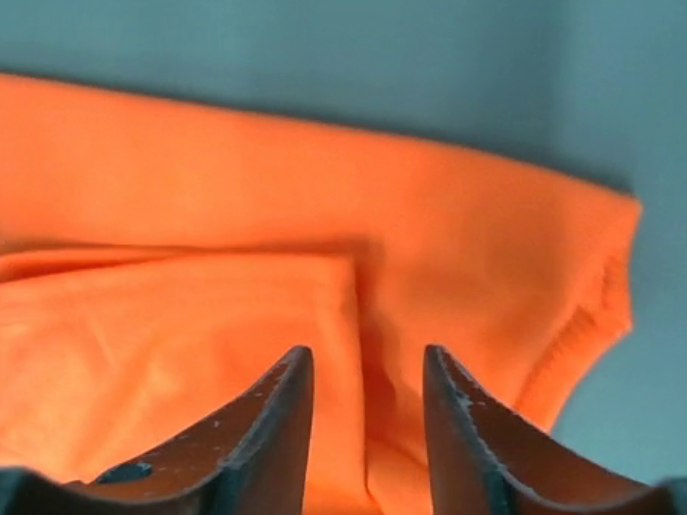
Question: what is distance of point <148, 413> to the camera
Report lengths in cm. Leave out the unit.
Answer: 21

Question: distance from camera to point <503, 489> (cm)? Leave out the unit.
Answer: 6

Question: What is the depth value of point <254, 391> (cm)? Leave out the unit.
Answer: 11

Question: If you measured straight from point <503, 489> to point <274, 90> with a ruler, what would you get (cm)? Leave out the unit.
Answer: 14

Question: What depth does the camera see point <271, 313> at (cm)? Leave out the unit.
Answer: 18

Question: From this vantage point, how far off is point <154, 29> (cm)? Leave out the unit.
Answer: 18

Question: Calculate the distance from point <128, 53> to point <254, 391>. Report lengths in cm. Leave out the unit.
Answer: 13

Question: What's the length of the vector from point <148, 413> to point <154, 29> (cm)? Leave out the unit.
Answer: 12

